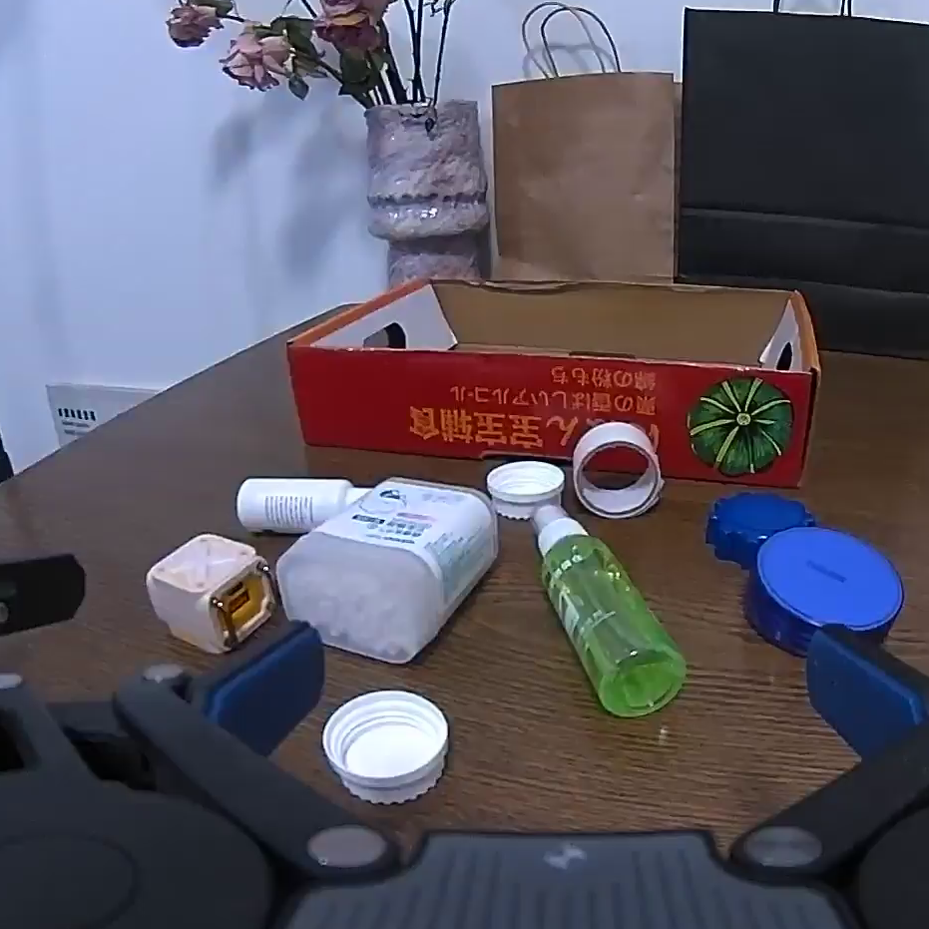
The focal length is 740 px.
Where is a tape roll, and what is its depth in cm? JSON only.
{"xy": [641, 497], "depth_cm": 39.5}
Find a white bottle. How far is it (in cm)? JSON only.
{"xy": [379, 578], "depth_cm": 28.0}
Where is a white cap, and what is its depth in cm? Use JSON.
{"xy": [385, 744], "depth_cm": 22.8}
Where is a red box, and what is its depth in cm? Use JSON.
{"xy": [457, 370], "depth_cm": 43.7}
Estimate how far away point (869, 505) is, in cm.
40.3
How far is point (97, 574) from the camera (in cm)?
34.0
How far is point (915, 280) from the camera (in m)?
0.643
